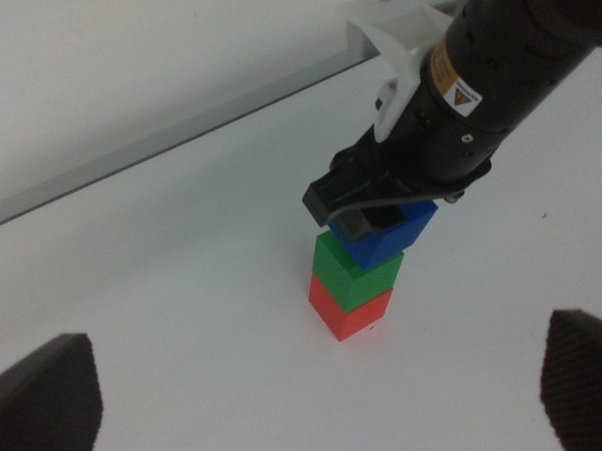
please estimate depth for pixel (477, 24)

Approx. 9.6 inches.

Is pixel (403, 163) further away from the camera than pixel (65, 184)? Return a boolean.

False

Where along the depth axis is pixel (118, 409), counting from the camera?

Approx. 17.8 inches.

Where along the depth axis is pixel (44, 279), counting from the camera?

Approx. 20.4 inches.

